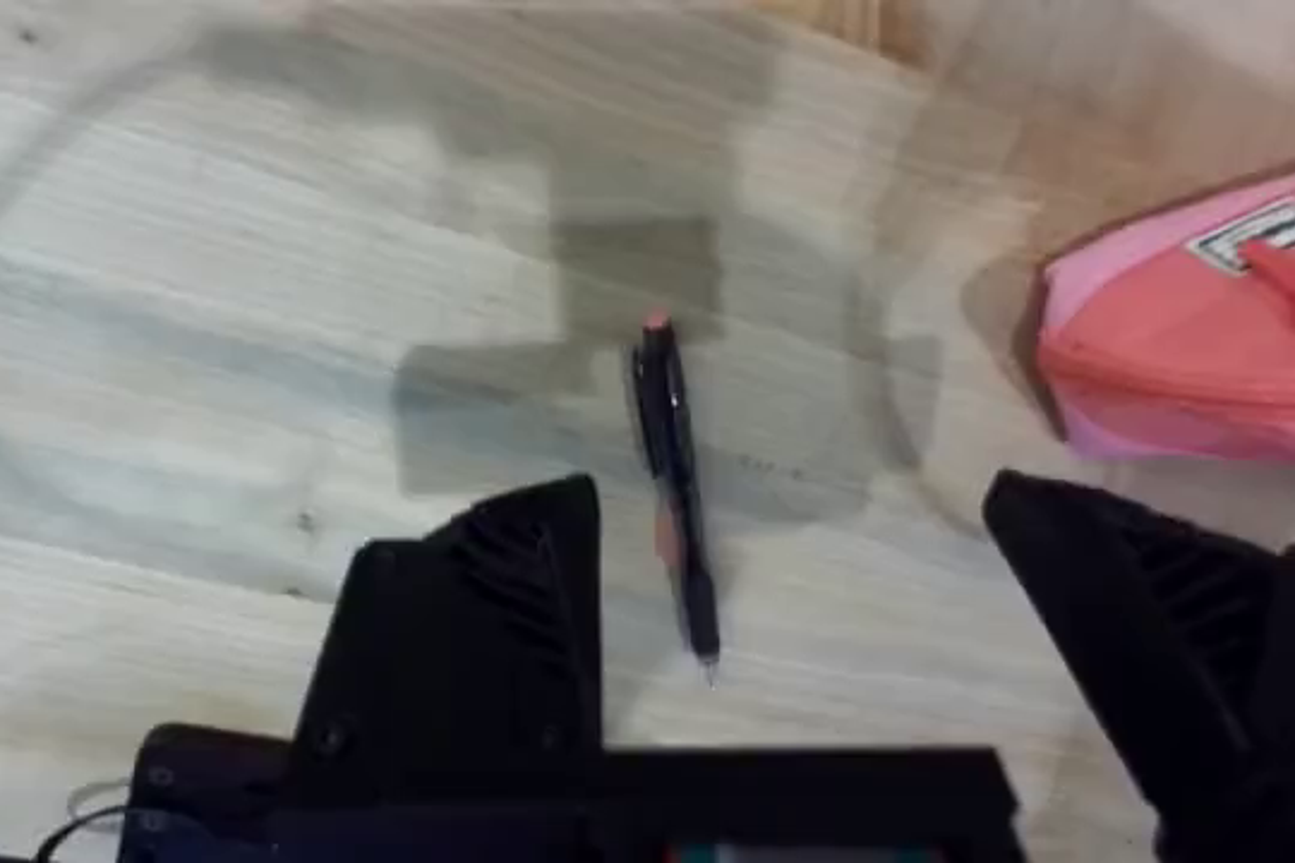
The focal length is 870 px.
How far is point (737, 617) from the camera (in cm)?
33.4
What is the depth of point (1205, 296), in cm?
25.9
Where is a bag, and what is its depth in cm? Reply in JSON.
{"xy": [1205, 346], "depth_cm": 25.2}
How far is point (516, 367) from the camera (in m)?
0.291
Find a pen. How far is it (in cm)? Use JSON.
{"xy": [655, 358], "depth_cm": 29.0}
